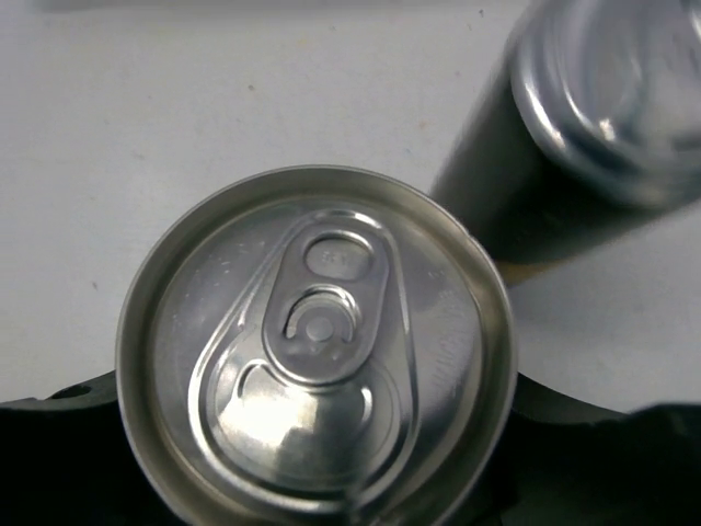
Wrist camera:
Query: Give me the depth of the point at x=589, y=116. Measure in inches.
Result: 3.1 in
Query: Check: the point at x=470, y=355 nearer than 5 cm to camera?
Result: Nope
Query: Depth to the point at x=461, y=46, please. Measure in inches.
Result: 10.1 in
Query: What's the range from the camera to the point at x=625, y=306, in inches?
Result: 8.4 in
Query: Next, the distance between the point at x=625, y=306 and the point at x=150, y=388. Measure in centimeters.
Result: 22.2 cm
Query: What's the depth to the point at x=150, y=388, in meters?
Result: 0.078 m
